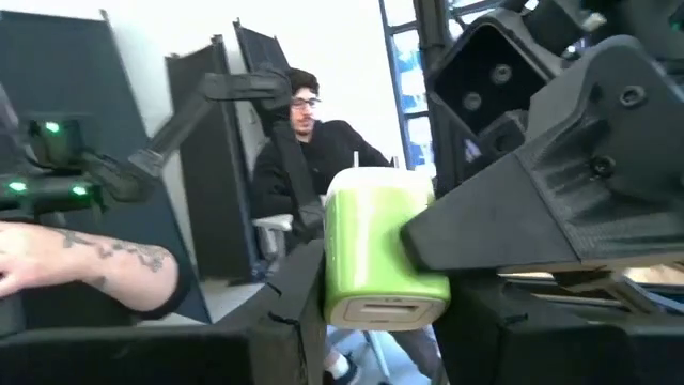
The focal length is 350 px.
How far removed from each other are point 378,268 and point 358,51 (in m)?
2.073

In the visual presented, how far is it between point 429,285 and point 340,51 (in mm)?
2028

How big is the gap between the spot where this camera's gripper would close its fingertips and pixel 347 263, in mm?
28

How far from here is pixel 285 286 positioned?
0.239ft

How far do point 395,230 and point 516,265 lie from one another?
0.094 ft

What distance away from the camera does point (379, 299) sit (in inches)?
3.29

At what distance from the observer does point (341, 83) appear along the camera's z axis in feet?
6.463

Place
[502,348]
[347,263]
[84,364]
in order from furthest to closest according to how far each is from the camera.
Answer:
[347,263]
[502,348]
[84,364]

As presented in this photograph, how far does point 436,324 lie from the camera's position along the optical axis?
90mm

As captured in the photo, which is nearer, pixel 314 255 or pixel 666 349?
pixel 666 349

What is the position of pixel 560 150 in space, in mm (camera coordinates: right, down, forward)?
(46, -9, 75)

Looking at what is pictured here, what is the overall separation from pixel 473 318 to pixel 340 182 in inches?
1.82

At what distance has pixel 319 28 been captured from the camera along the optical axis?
1.854 m

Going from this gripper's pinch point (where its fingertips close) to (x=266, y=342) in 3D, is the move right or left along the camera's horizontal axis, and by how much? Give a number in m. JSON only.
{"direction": "left", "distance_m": 0.021}

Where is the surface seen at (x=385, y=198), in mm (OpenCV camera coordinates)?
(9, 1, 91)

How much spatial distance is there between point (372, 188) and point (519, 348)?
0.050 metres

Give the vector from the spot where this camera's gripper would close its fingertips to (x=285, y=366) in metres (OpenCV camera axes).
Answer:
(-0.020, 0.008, -0.056)

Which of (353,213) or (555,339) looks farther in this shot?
(353,213)

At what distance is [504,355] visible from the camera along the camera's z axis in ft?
0.198

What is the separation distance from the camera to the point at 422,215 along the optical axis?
3.27 inches

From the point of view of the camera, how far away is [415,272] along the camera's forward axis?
8.4 centimetres

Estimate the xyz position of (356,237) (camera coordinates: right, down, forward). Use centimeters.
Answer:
(0.2, 1.1, 8.6)

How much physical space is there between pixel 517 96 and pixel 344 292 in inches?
4.69

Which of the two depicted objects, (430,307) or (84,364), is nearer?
(84,364)

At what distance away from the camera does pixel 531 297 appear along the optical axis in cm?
6.8

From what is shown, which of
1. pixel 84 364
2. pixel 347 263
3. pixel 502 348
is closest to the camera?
pixel 84 364
